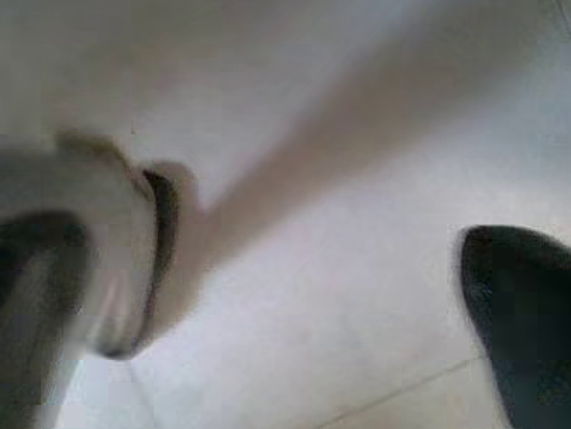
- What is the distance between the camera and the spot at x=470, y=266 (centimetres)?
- Approximately 10.4 centimeters
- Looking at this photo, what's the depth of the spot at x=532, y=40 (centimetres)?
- Approximately 62.0 centimeters
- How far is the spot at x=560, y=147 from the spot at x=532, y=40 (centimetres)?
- Approximately 11.8 centimeters
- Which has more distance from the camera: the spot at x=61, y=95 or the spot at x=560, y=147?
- The spot at x=560, y=147
